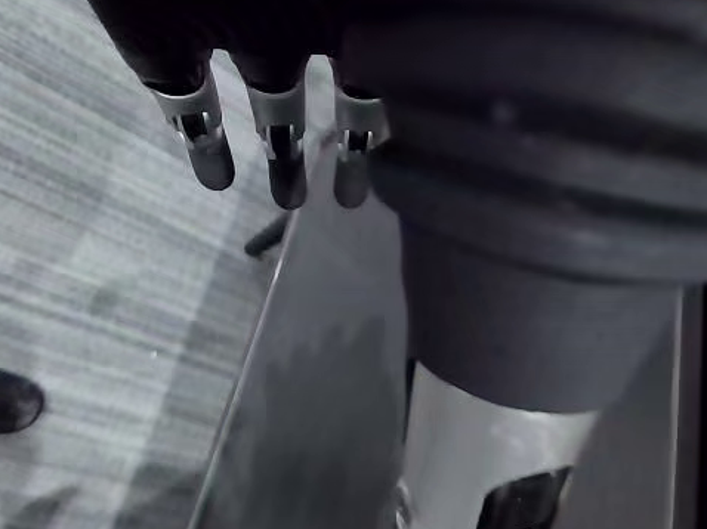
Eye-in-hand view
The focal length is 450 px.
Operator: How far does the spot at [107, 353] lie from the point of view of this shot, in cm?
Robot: 55.7 centimeters
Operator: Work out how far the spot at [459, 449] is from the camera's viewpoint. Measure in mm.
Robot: 72 millimeters
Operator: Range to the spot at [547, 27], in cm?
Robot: 4.5 centimeters
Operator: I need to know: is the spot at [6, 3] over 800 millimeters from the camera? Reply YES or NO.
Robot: NO
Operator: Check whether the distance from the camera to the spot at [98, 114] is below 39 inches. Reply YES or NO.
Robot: YES
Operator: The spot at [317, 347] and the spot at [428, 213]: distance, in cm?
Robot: 26.7 centimeters
